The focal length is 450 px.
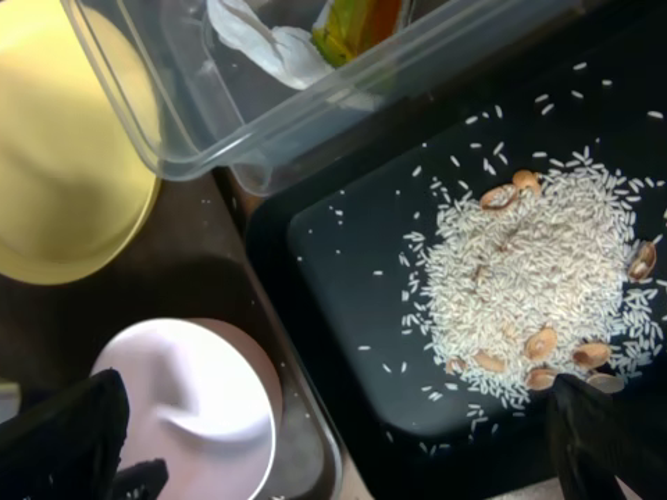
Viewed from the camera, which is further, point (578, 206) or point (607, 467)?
point (578, 206)

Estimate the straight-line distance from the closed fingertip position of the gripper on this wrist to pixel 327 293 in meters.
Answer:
0.18

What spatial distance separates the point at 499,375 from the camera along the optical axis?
25.2 centimetres

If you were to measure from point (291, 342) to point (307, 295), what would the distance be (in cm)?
3.2

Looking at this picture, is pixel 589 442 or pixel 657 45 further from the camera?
pixel 657 45

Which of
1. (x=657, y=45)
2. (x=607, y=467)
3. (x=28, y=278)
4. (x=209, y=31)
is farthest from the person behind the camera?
(x=28, y=278)

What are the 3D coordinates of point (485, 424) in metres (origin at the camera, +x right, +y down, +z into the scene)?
(0.087, 0.099, 0.257)

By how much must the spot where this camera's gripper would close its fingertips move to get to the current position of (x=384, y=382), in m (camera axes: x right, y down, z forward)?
(0.031, 0.045, 0.174)

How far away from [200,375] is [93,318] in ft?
0.29

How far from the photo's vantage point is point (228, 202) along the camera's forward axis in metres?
0.28

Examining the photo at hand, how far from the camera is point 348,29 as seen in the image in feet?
0.72

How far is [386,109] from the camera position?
240 mm

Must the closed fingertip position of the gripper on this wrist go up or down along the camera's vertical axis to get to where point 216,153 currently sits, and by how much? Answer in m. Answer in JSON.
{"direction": "up", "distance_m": 0.067}

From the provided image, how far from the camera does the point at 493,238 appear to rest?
0.25m

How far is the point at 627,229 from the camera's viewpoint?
230 mm

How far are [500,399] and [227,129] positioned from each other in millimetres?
223

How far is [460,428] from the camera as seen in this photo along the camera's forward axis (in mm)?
261

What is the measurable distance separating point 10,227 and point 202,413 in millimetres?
193

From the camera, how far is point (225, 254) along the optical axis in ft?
0.94

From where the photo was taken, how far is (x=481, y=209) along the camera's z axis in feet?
0.81

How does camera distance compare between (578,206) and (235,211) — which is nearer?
(578,206)

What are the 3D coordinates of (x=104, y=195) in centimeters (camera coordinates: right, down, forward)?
(-15.3, -3.7, 30.0)

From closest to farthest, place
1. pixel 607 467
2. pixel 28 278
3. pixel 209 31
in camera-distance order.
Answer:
pixel 607 467 → pixel 209 31 → pixel 28 278

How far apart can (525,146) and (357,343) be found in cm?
14.5

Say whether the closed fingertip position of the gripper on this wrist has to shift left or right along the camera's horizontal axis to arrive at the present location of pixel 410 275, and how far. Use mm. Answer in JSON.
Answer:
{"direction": "right", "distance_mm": 45}

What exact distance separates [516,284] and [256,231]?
0.15 metres

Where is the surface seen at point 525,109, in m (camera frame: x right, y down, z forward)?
(0.101, -0.074, 0.236)
